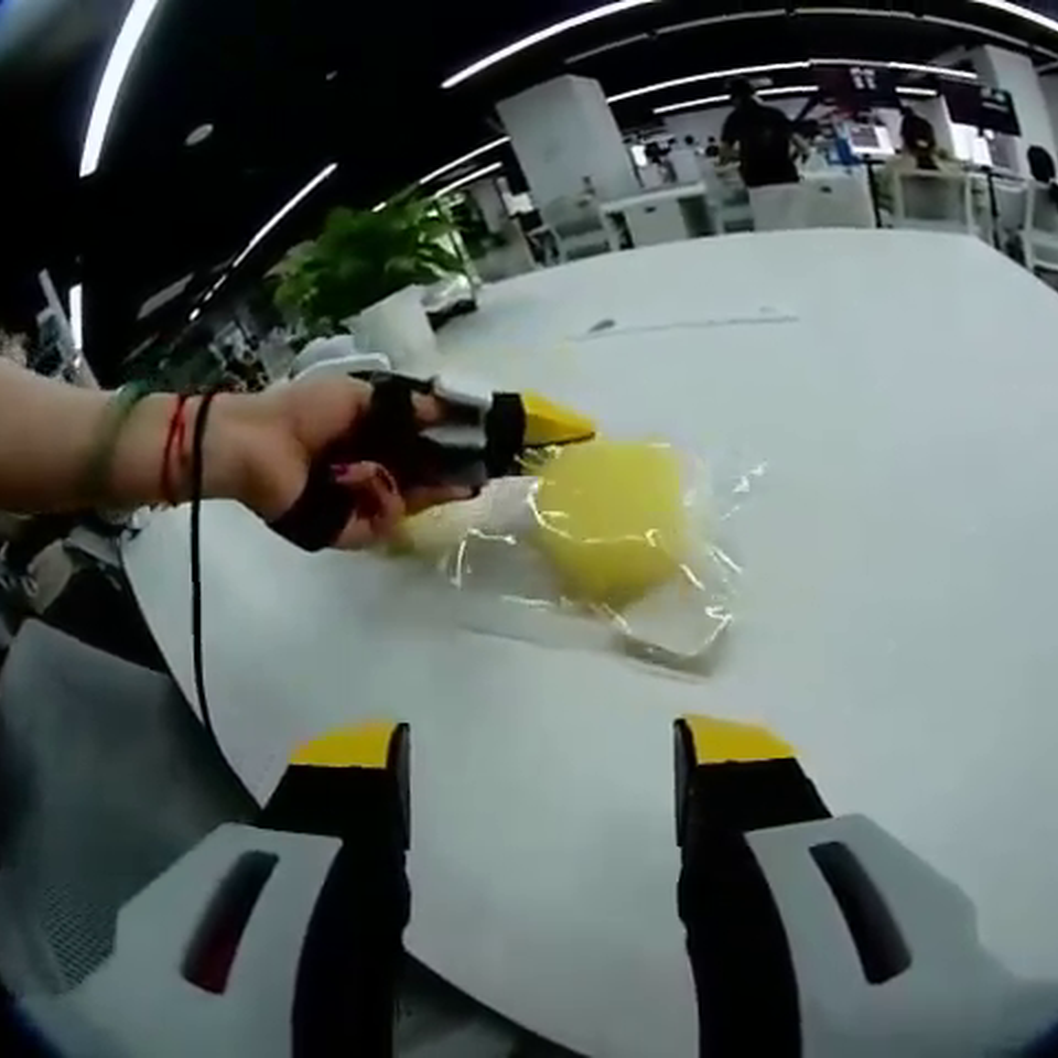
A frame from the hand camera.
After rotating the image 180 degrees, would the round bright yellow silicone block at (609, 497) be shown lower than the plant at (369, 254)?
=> no
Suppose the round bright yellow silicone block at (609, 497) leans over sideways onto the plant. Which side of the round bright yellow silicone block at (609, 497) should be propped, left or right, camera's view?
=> left
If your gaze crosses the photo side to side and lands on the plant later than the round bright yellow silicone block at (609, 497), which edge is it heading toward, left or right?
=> left
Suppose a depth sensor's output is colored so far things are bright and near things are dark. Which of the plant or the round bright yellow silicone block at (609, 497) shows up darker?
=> the round bright yellow silicone block
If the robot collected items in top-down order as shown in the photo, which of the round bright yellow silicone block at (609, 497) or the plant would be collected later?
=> the round bright yellow silicone block
